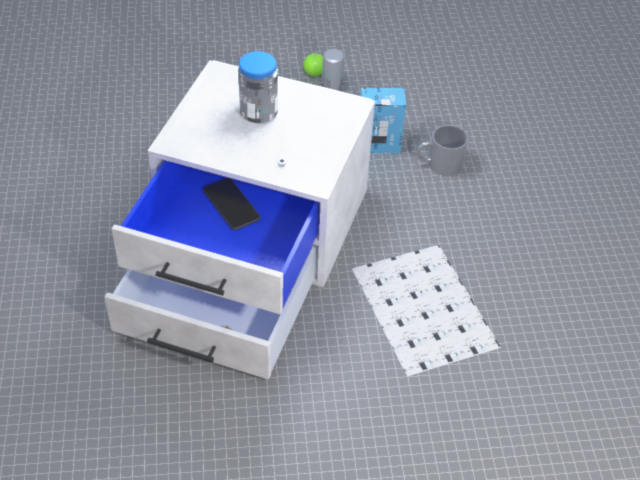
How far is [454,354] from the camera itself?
198.5 cm

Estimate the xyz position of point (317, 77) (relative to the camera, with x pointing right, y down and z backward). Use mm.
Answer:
(-7, -427, -2564)

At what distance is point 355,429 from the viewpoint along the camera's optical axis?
186.2cm

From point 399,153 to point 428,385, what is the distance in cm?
66.8

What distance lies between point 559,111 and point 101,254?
1.206m

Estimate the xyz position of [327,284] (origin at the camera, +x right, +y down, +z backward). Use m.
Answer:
(0.016, 0.096, -2.098)

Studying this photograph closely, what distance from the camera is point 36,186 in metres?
2.268

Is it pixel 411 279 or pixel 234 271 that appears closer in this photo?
pixel 234 271

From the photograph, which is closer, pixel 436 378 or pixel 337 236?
pixel 436 378

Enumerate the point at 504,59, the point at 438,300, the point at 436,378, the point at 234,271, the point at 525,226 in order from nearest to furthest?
the point at 234,271 < the point at 436,378 < the point at 438,300 < the point at 525,226 < the point at 504,59

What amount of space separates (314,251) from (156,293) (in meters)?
0.344

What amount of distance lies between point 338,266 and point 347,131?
0.304 m

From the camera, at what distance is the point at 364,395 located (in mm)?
1914

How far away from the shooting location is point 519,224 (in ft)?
7.325

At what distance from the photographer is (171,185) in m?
2.057

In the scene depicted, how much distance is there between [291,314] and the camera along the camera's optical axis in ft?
6.448

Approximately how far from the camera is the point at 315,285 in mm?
2095
